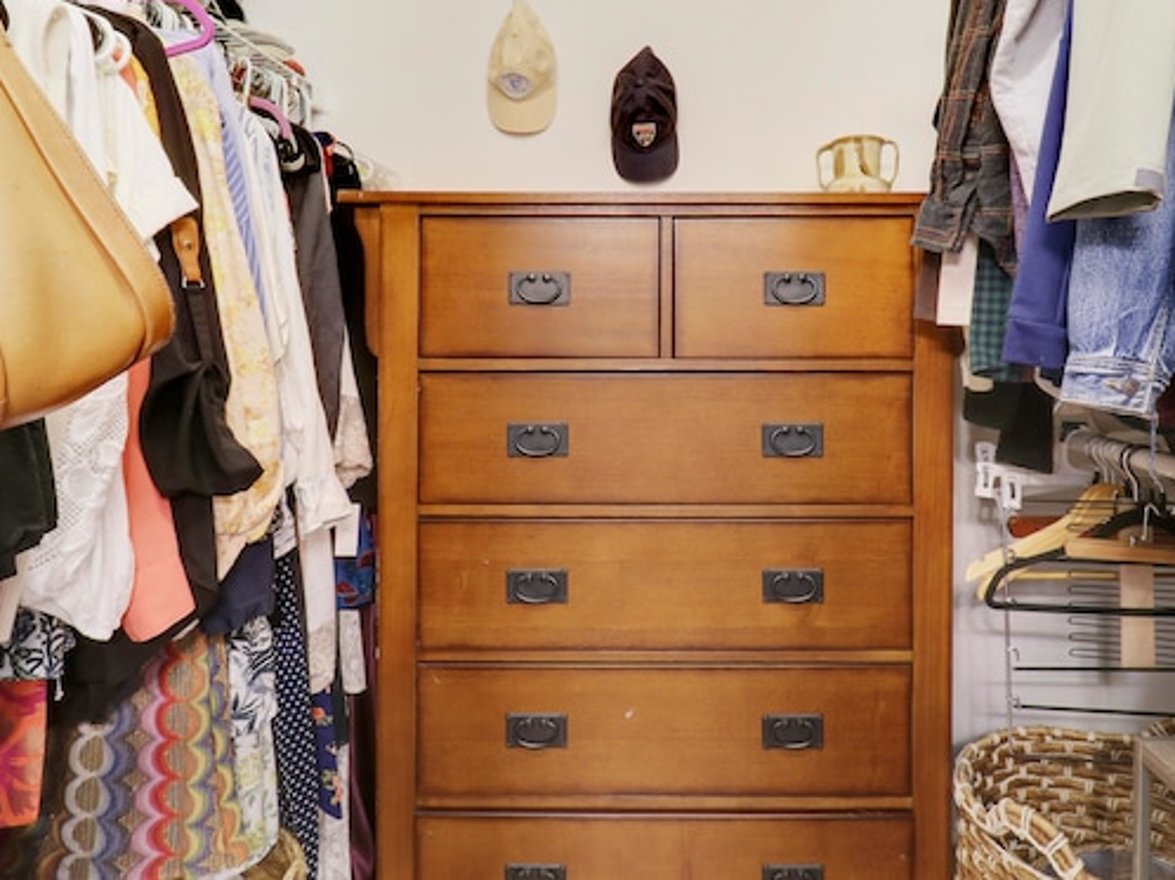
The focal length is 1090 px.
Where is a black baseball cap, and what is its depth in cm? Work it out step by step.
Position in the image: (645, 119)
Edge pixels: (645, 48), (645, 180)
Size in pixels = 180 - 48 = 132 px
True size ≈ 26.6 cm
Distance = focal length · true size / size in pixels = 1090 · 26.6 / 132 = 219.7 cm
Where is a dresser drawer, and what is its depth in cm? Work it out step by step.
Position in the image: (664, 732)
Edge pixels: (418, 732), (909, 732)
Size in pixels = 909 - 418 = 491 px
True size ≈ 80.7 cm
Distance = focal length · true size / size in pixels = 1090 · 80.7 / 491 = 179.2 cm
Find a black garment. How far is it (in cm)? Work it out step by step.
Position in the image: (189, 359)
Edge pixels: (138, 20), (208, 609)
Size in pixels = √((208 - 138)² + (609 - 20)²) = 593 px
True size ≈ 71.2 cm
Distance = focal length · true size / size in pixels = 1090 · 71.2 / 593 = 130.9 cm
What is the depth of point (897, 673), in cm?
178.4
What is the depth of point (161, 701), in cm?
140.3
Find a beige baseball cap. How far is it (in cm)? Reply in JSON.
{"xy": [522, 74], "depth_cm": 218.3}
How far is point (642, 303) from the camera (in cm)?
179.0
